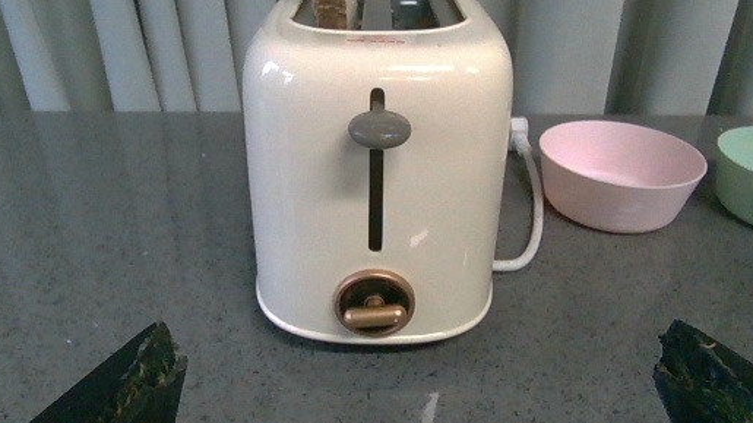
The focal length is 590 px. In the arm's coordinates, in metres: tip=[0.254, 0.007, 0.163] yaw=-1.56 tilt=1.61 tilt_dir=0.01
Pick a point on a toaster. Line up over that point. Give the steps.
Toaster: at (380, 169)
Spot straight below the gripper: below the image
Gap right in the image ≈ 0.003 m
Gap up in the image ≈ 0.144 m
Image right, in the arm's axes = (cos(yaw), sin(yaw)) = (cos(-1.56), sin(-1.56)) = (0.011, -1.000)
Image up, in the arm's axes = (-sin(yaw), cos(yaw)) = (1.000, 0.011)
Move = gap right · image right + gap up · image up = 0.003 · (0.011, -1.000) + 0.144 · (1.000, 0.011) = (0.144, -0.001) m
Goal = tip + move = (0.254, 0.007) + (0.144, -0.001) = (0.398, 0.006) m
Distance to move = √(0.144² + (-0.001)²) = 0.144 m
Lined up already (within 0.02 m)? 0.144 ≥ 0.02, so no
